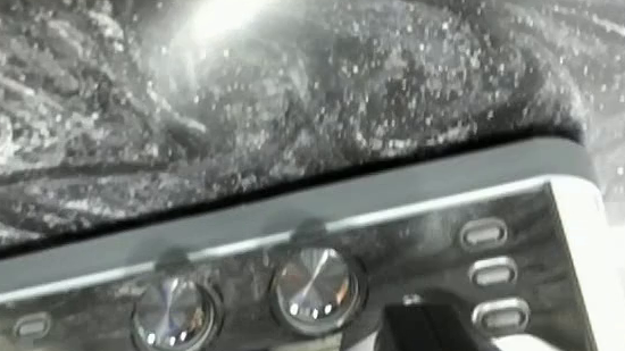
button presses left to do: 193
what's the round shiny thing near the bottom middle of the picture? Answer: it's a metallic control knob.
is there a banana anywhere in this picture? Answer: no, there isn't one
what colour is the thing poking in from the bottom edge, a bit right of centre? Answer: it's black.
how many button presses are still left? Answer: there are 193 button presses left.
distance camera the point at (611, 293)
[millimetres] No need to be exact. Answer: Roughly 296 mm.
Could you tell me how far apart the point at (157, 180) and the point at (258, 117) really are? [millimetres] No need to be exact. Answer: The distance is about 54 mm.
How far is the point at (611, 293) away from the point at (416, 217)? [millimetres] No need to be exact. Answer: Somewhere around 75 mm.
